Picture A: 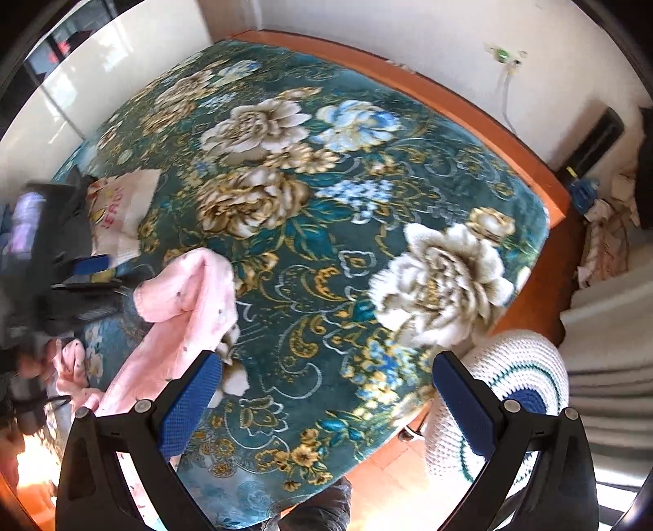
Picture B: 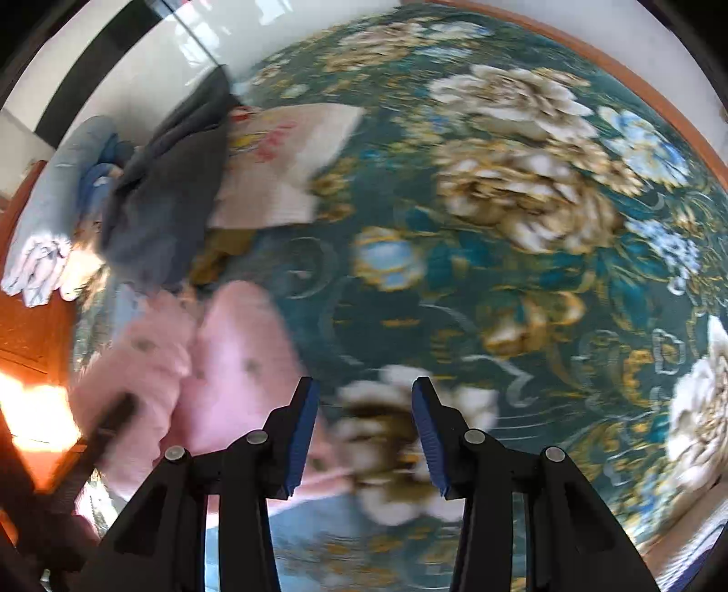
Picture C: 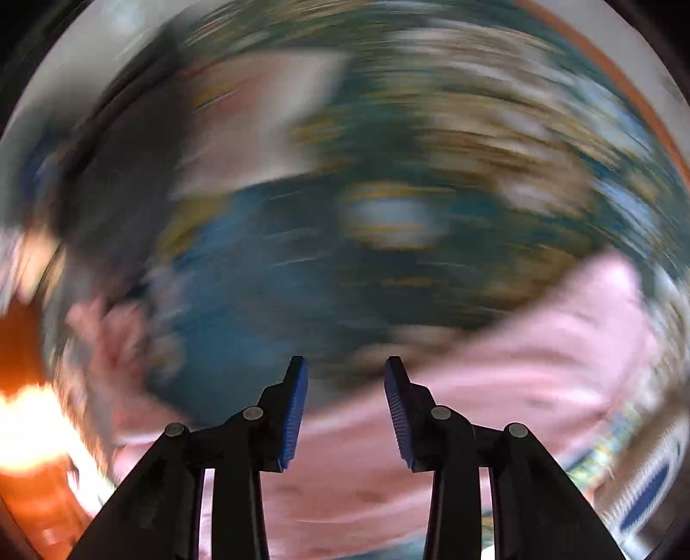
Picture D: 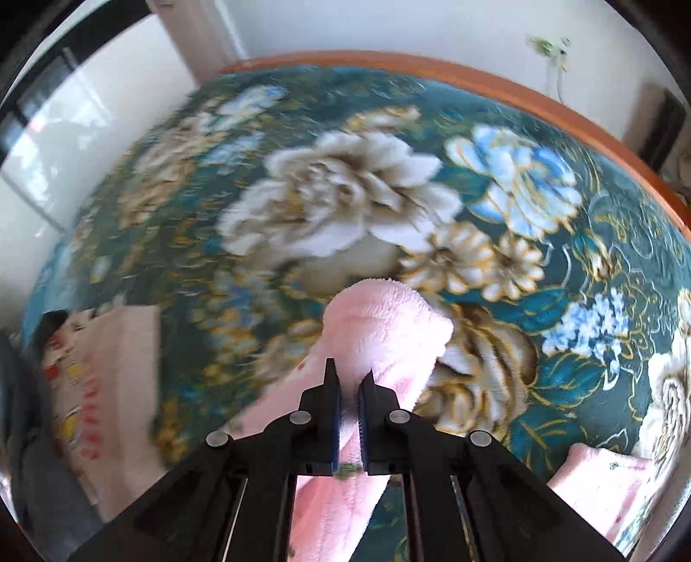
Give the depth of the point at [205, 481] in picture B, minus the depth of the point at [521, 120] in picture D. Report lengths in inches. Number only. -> -9.5
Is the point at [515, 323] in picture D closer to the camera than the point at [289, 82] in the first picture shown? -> yes
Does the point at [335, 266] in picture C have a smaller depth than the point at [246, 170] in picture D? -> yes
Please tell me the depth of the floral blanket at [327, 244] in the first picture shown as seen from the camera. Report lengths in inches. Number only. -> 15.7
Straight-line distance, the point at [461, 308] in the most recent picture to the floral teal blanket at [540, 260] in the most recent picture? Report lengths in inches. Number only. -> 4.4
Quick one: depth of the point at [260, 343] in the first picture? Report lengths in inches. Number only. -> 14.4
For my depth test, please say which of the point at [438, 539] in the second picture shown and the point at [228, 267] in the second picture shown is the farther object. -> point at [228, 267] in the second picture shown
